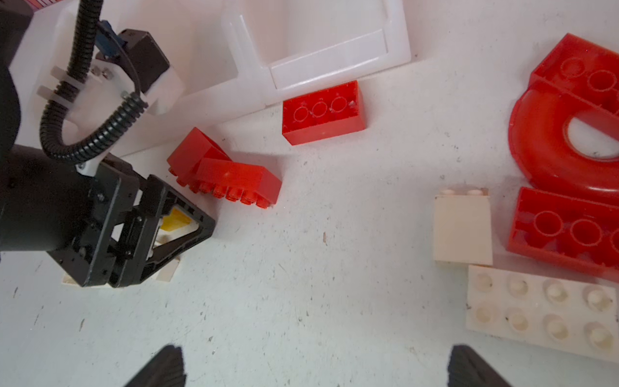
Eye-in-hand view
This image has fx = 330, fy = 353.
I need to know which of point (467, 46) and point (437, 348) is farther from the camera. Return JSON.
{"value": "point (467, 46)"}
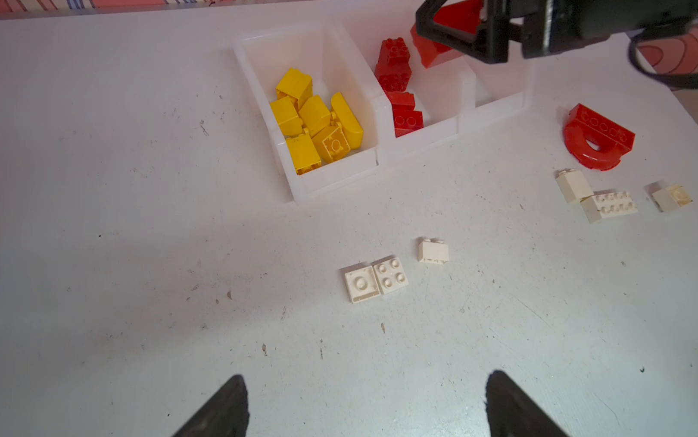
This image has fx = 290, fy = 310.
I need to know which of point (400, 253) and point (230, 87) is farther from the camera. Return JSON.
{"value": "point (230, 87)"}
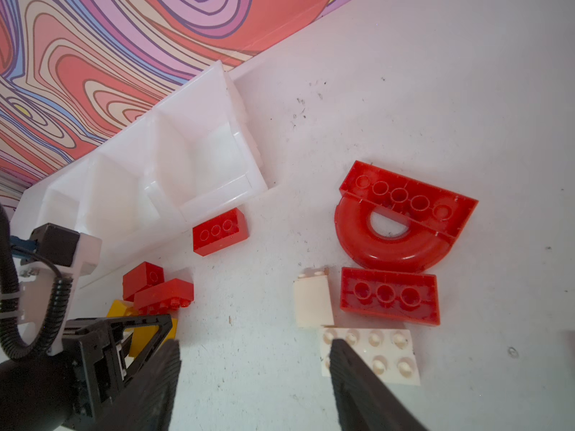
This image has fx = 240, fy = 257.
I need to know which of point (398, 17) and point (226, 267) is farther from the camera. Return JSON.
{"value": "point (398, 17)"}
